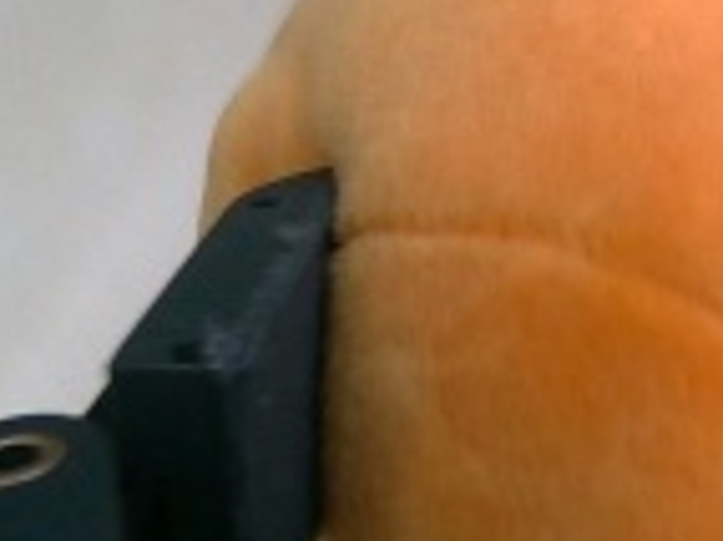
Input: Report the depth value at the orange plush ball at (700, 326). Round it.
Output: roughly 0.07m
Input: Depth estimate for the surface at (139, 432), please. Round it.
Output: roughly 0.07m
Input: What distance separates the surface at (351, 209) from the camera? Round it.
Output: roughly 0.09m
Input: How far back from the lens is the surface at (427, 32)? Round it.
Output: roughly 0.09m
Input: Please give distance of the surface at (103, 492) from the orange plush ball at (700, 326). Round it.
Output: roughly 0.04m
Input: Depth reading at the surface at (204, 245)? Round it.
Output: roughly 0.09m
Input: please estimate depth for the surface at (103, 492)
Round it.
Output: roughly 0.07m
